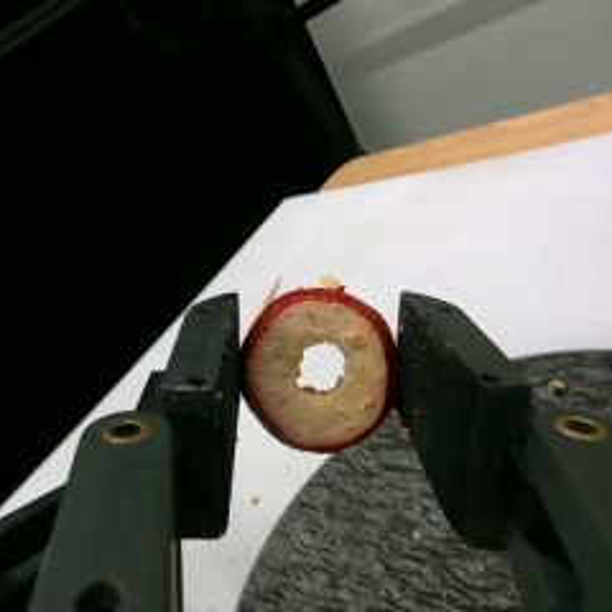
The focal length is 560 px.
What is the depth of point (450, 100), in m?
1.561
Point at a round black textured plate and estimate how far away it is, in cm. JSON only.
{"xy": [365, 552], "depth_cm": 20.8}
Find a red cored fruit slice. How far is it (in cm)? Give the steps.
Pixel: (320, 416)
Edges: (318, 289), (318, 450)
Size in pixels = 450 − 289 = 161 px
True size ≈ 2.8 cm
Depth = focal length × true size / size in pixels = 560 × 2.8 / 161 = 9.7 cm
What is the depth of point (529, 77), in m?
1.400
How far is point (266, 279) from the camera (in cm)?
49.1
